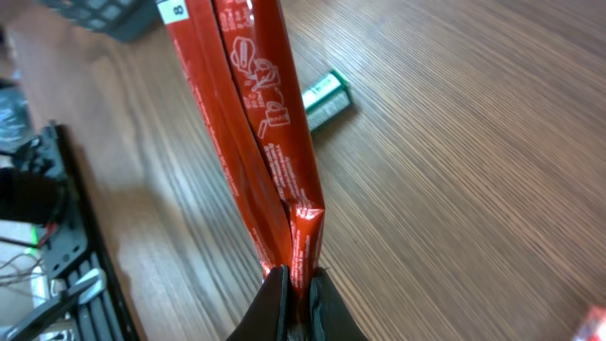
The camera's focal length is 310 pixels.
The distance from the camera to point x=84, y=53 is 0.527 meters.
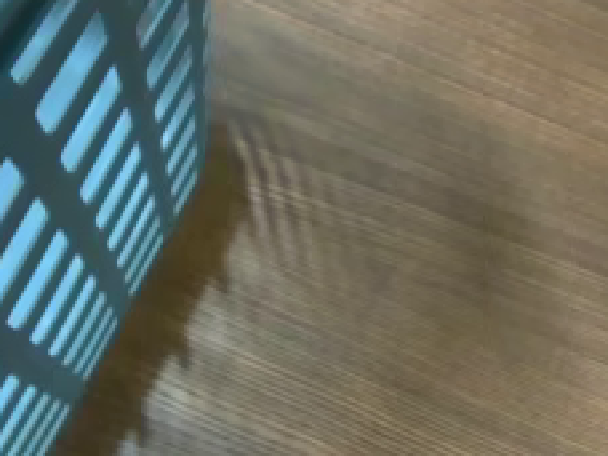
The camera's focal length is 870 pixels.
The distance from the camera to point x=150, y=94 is 0.260 meters.
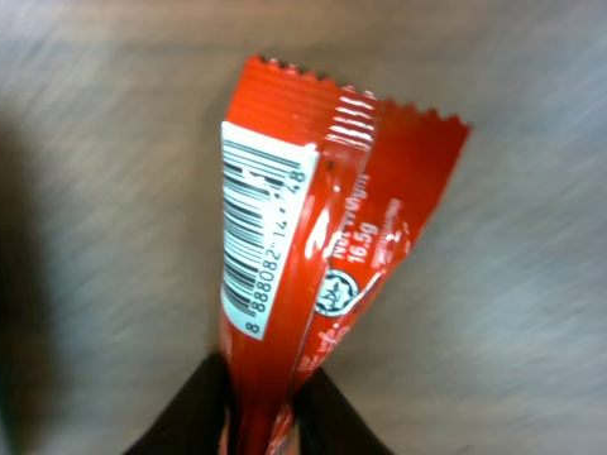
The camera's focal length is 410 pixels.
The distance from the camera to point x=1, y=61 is 0.059 meters.
